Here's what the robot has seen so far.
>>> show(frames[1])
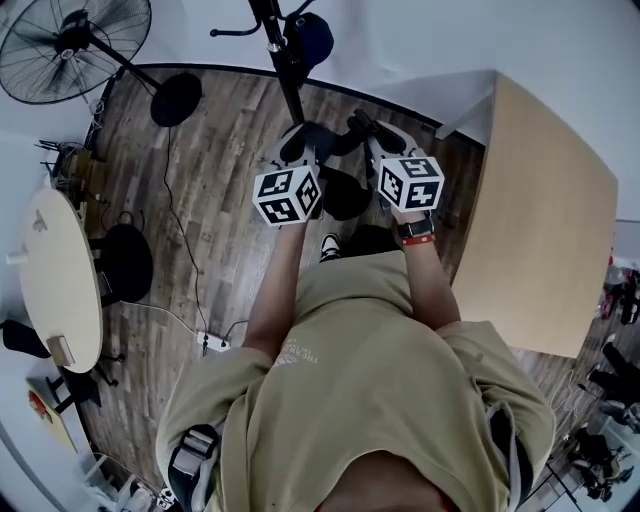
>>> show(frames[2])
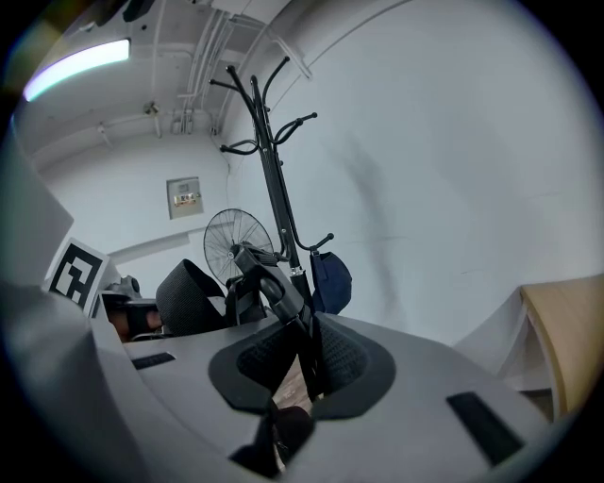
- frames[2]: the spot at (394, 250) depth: 61.0 cm
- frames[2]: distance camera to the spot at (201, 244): 200.7 cm
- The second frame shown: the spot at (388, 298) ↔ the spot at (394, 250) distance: 27.1 cm
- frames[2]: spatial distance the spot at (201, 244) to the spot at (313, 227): 198.1 cm
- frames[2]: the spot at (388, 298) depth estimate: 67.2 cm
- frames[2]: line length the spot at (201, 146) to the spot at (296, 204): 249.2 cm
